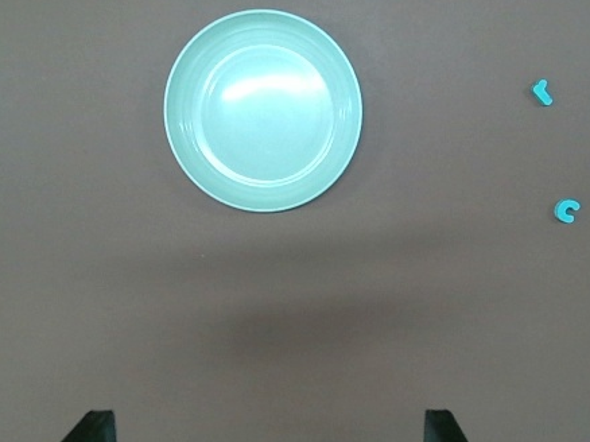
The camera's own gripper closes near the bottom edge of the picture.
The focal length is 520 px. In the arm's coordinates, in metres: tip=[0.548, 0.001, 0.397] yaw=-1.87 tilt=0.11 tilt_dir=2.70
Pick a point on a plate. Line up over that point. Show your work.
Plate: at (263, 90)
Spot straight below the gripper: (300, 209)
Error right in the picture ≈ -0.034 m
Error up in the picture ≈ 0.124 m
Picture right, in the arm's axes = (cos(yaw), sin(yaw)) = (cos(-1.87), sin(-1.87)) = (-0.295, -0.956)
Picture up, in the arm's axes = (-sin(yaw), cos(yaw)) = (0.956, -0.295)
Move = error right * picture right + error up * picture up = -0.034 * (-0.295, -0.956) + 0.124 * (0.956, -0.295) = (0.129, -0.004) m
Goal = tip + move = (0.548, 0.001) + (0.129, -0.004) = (0.677, -0.003) m
Distance to move = sqrt(0.129^2 + (-0.004)^2) = 0.129 m
Already lined up (within 0.02 m)? 0.129 >= 0.02, so no
